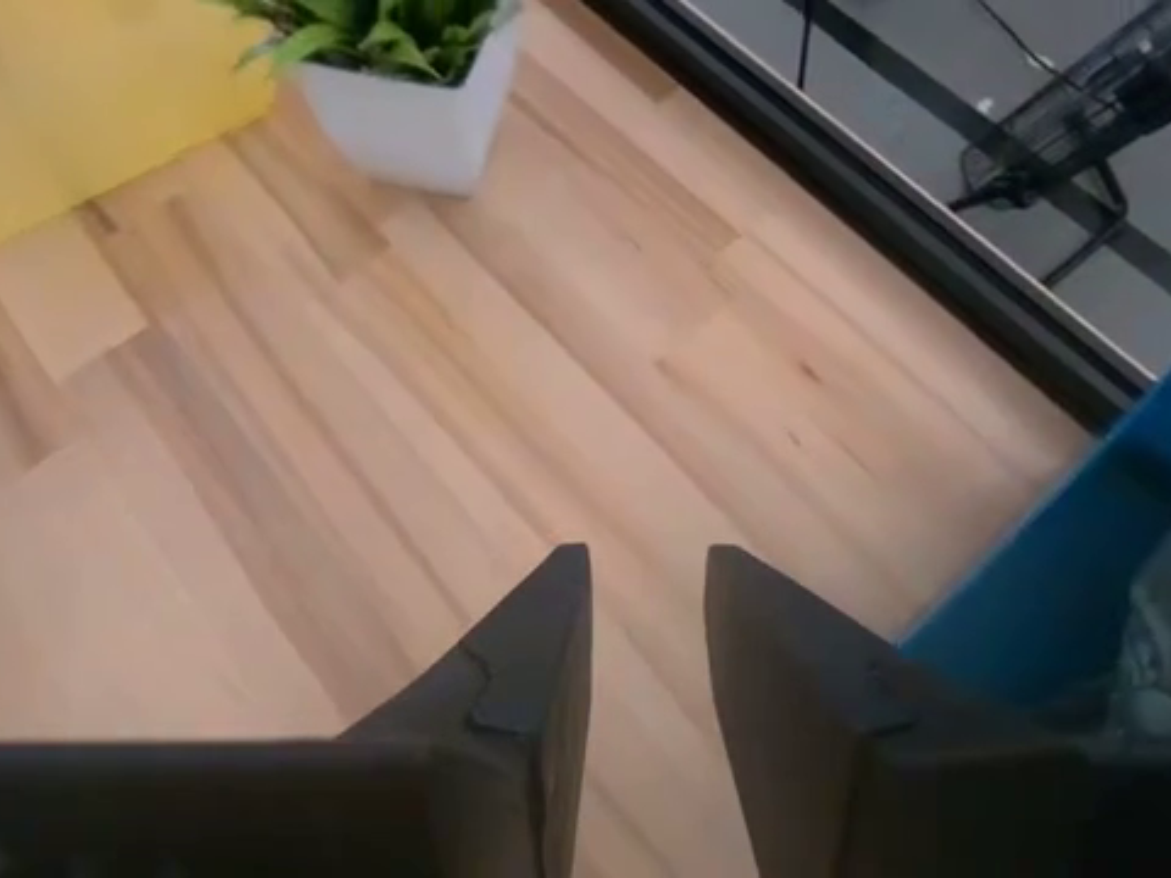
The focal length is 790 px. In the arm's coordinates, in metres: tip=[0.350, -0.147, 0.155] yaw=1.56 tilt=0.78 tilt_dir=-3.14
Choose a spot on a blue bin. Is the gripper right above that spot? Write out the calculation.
Blue bin: pixel (1020, 635)
Where the gripper would land: (619, 706)
Offset right in the image ≈ 0.135 m
Offset up in the image ≈ 0.022 m
Image right, in the arm's axes = (cos(yaw), sin(yaw)) = (cos(1.56), sin(1.56)) = (0.011, 1.000)
Image up, in the arm's axes = (-sin(yaw), cos(yaw)) = (-1.000, 0.011)
Move = offset right · image right + offset up · image up = 0.135 · (0.011, 1.000) + 0.022 · (-1.000, 0.011) = (-0.021, 0.135) m
New position = tip + move = (0.350, -0.147) + (-0.021, 0.135) = (0.329, -0.012) m
Length of the move = √((-0.021)² + 0.135²) = 0.137 m
Lined up (within 0.02 m)? 0.137 ≥ 0.02, so no
